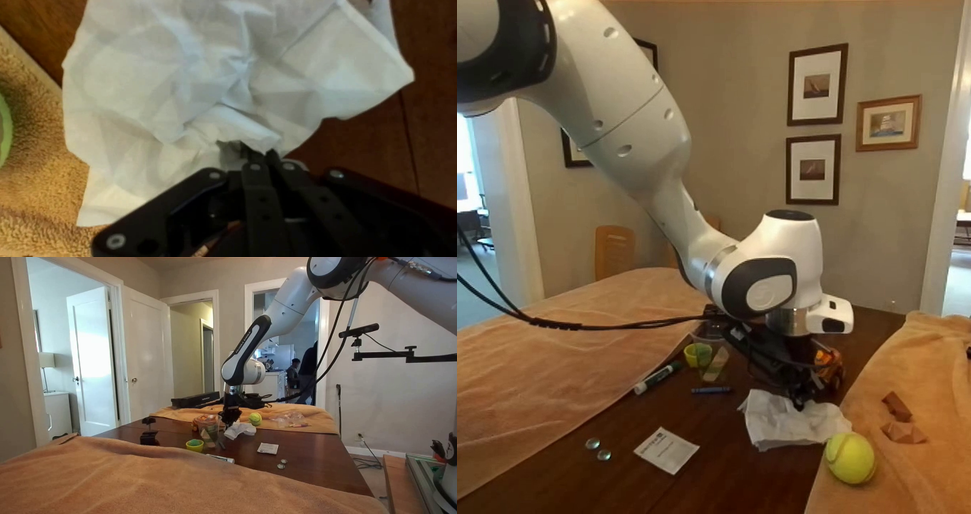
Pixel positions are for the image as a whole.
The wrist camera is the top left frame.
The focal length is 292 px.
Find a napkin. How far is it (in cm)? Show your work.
Pixel: (187, 77)
Edges: (62, 102), (403, 57)
Apparent size = √((403 − 62)² + (102 − 57)²) = 344 px
Actual size ≈ 15.7 cm
Distance from the camera = focal length × actual size ÷ apparent size = 292 × 15.7 ÷ 344 = 13.3 cm
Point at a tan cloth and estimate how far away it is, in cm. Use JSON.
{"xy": [41, 158], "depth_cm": 15.9}
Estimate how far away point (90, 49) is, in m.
0.132
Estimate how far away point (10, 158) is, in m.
0.156
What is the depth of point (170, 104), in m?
0.135
